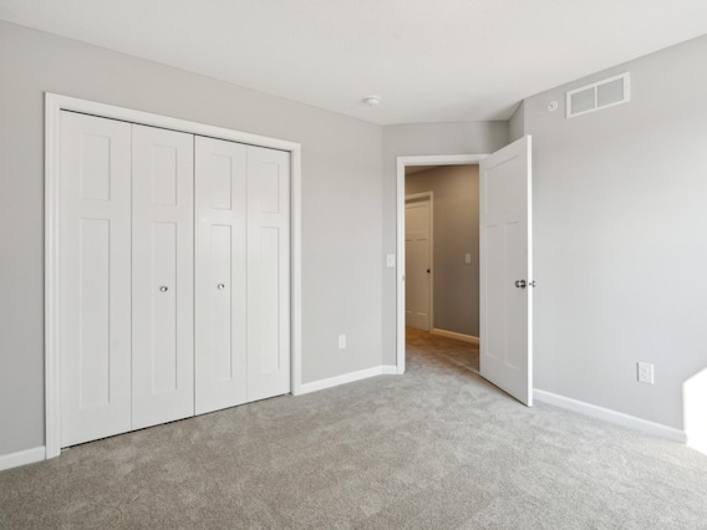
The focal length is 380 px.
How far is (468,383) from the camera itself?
10.8 feet

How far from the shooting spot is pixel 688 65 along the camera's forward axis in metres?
2.17

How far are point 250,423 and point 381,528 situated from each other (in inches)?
51.2

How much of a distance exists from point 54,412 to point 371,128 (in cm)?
312

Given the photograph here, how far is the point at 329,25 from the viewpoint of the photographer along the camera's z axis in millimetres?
2084

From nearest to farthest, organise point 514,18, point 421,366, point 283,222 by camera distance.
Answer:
point 514,18 → point 283,222 → point 421,366

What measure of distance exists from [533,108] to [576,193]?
78cm

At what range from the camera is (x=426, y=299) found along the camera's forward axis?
5784 mm

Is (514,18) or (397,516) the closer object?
(397,516)

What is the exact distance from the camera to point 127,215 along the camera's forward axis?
2.43 meters

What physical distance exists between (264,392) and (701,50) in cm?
364

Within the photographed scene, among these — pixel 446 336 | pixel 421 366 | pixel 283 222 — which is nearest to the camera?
pixel 283 222

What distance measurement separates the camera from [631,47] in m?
2.24

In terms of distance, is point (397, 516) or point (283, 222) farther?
point (283, 222)

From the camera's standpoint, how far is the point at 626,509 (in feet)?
5.24

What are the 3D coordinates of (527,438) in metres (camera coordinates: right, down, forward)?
(1.06, 1.06, 2.27)

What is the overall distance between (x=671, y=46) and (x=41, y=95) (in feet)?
12.0

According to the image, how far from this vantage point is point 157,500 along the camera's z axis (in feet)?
5.77

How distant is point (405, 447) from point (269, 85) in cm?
263

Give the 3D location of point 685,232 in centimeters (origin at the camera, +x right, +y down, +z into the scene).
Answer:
(198, -20, 218)

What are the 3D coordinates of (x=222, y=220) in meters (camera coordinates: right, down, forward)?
(-0.94, -0.32, 2.79)

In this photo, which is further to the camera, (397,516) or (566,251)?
(566,251)

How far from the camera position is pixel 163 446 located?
2276 millimetres
